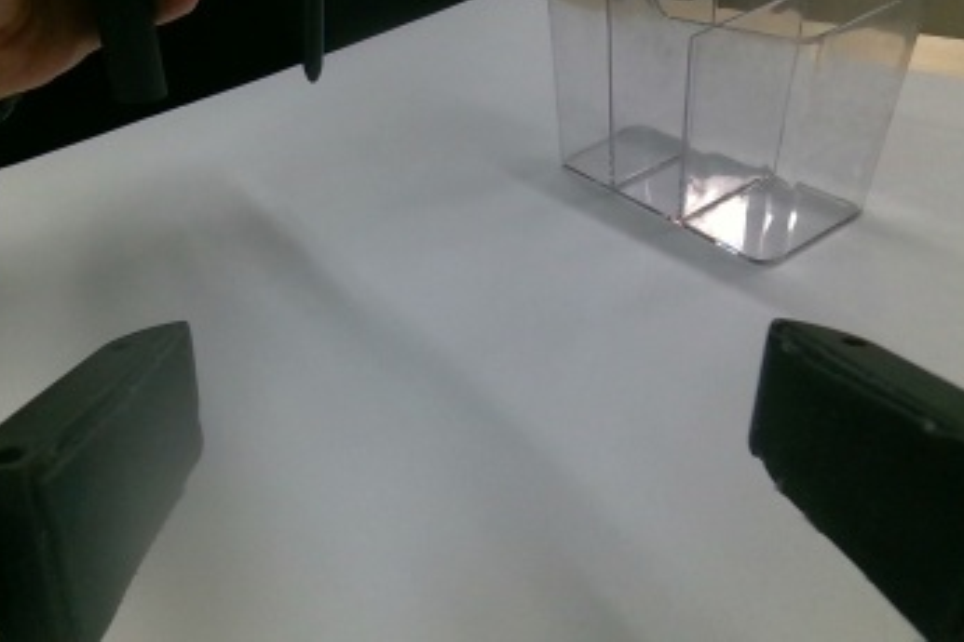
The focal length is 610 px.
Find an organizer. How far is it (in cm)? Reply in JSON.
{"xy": [733, 71], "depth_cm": 19.9}
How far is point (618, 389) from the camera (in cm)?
19.9
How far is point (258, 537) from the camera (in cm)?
18.6
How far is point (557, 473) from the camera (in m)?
0.18
